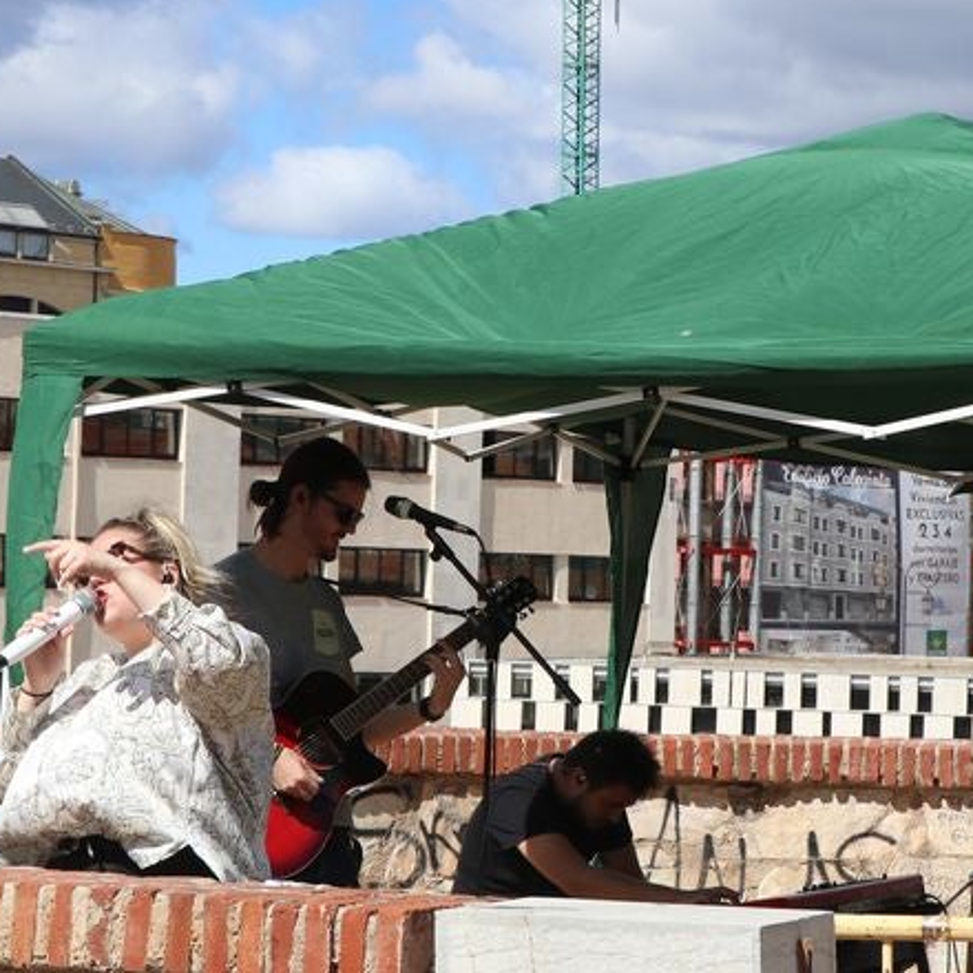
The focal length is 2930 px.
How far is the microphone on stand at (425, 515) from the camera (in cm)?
816.8
